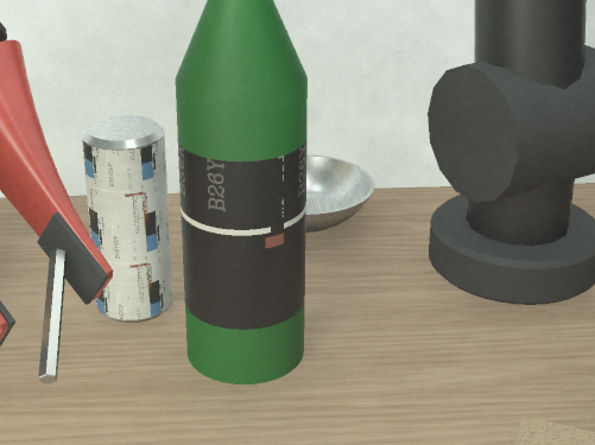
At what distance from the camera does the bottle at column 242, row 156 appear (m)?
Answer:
0.556
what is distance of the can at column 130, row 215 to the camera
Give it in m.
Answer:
0.645
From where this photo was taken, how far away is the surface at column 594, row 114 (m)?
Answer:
0.679
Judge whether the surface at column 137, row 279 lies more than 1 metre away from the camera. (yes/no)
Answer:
No
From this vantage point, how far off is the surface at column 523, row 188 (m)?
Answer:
0.685
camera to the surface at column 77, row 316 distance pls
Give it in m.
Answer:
0.693
